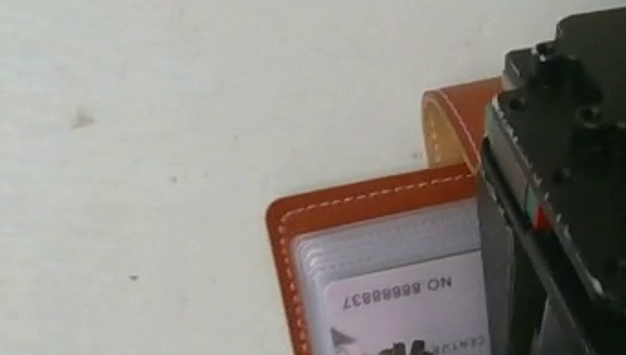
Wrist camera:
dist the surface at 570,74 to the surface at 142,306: 10.8 centimetres
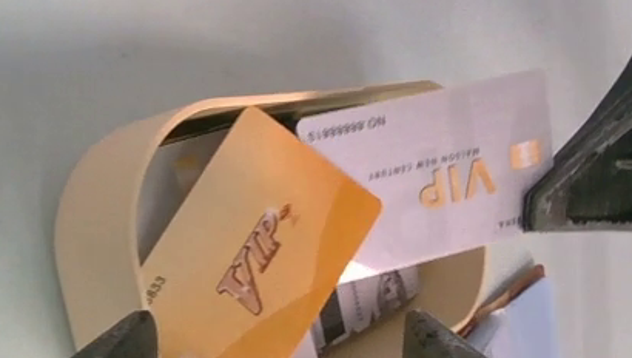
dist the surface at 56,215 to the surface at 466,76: 27.9 centimetres
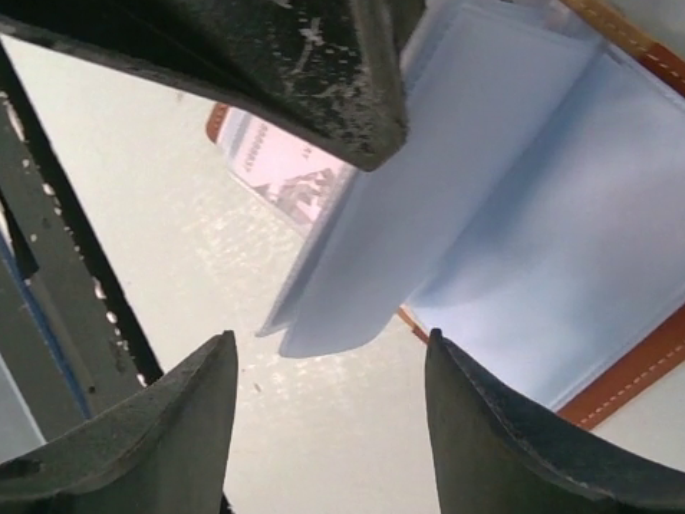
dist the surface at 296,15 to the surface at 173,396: 6.4 centimetres
